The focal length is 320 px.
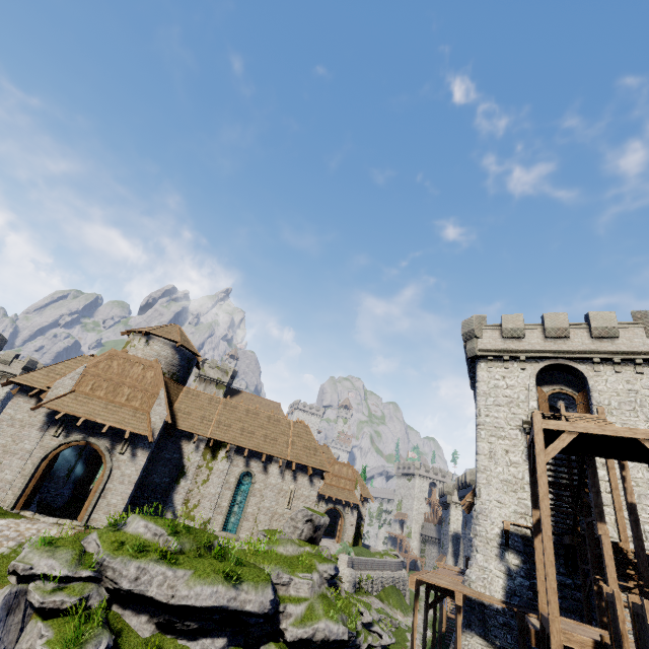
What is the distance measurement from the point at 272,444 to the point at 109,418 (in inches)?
429

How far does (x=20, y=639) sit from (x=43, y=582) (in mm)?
1428

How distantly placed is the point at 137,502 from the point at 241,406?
8968 millimetres

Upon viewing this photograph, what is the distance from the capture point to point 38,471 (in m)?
17.1

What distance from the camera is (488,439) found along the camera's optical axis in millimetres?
20891

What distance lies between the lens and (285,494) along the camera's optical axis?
23.5m

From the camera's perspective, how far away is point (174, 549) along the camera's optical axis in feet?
42.5

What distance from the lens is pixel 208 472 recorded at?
2233 cm

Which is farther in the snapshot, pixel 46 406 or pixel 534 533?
pixel 46 406

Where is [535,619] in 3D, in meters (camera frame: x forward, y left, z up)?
(13.94, -9.08, -12.65)

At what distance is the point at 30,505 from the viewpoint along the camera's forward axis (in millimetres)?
16922

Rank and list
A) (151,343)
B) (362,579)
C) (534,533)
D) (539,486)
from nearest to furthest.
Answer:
(539,486) → (534,533) → (151,343) → (362,579)

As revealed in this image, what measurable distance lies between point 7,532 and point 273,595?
11735 millimetres

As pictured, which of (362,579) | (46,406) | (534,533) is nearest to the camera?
(534,533)

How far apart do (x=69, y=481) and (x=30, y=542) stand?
16081 millimetres

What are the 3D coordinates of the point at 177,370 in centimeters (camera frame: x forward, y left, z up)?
(2519, 1137, -358)

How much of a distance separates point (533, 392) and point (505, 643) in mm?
13072

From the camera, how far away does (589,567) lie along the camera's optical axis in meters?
13.3

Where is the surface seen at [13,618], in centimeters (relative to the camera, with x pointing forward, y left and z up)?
(1048, 1004, -949)

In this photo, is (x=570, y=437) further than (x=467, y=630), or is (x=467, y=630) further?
(x=467, y=630)

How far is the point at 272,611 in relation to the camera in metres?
13.9

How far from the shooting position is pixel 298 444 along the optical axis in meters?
25.4
